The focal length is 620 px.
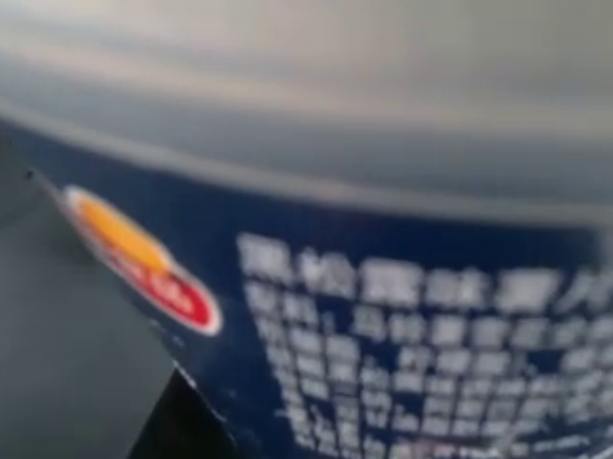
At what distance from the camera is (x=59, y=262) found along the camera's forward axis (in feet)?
1.039

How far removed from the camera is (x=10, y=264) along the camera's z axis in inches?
12.38

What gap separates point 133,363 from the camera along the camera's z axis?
0.280 meters

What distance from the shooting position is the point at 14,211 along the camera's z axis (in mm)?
335

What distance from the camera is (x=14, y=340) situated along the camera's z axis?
28.6 cm

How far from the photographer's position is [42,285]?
307 millimetres

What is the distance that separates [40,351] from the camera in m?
0.282
